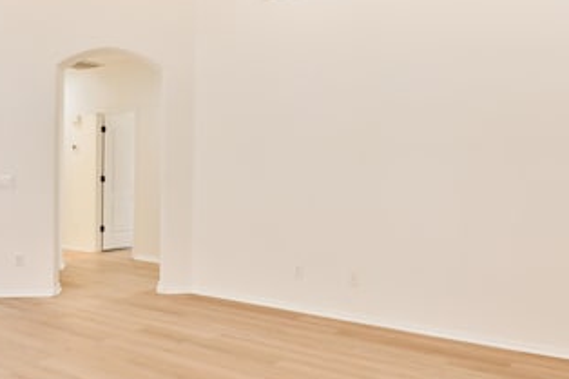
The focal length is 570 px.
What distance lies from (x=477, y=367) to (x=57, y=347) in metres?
2.87

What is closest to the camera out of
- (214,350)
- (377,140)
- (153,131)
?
(214,350)

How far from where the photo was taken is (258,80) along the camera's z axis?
18.1ft

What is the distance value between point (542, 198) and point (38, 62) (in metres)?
4.54

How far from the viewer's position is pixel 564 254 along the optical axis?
4317 mm

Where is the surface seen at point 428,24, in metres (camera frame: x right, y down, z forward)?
(1.12, -1.32, 4.72)

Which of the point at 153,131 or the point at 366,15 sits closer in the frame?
the point at 366,15

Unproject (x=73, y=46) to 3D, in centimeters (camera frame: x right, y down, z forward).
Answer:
(-211, -143, 546)

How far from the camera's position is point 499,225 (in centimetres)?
451

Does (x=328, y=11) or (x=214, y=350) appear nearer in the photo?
(x=214, y=350)

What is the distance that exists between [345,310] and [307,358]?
112 cm

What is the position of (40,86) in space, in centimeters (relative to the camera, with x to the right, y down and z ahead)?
(-242, -102, 539)

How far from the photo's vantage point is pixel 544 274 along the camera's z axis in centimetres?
438

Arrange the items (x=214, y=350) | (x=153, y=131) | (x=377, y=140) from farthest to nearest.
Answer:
1. (x=153, y=131)
2. (x=377, y=140)
3. (x=214, y=350)

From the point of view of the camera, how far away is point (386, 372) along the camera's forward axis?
3.86 metres

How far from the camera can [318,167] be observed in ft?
17.2

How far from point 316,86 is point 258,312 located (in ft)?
6.92

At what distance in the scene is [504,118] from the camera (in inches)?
176

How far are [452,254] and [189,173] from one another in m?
2.62

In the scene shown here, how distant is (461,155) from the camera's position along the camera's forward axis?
463cm

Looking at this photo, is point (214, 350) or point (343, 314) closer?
point (214, 350)

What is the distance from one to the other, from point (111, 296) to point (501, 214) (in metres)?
3.59

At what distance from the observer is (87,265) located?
23.9 feet
